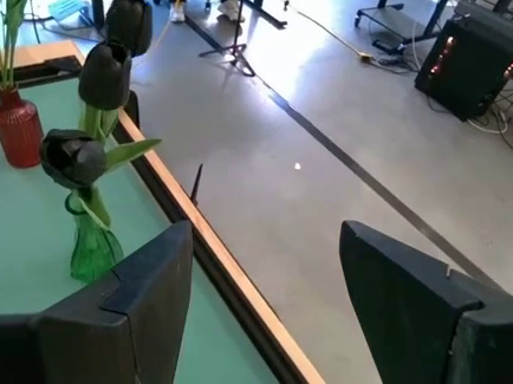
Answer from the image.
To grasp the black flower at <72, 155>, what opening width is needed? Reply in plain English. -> Somewhere near 0.036 m.
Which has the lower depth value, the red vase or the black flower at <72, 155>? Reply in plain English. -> The closer one is the black flower.
